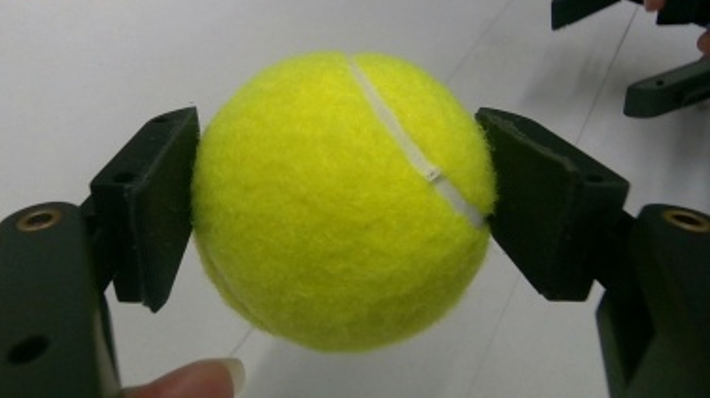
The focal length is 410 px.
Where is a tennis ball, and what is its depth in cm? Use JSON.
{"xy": [344, 180], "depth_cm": 5.8}
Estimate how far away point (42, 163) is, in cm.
22.2
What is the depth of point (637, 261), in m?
0.065
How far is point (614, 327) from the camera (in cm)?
6.6
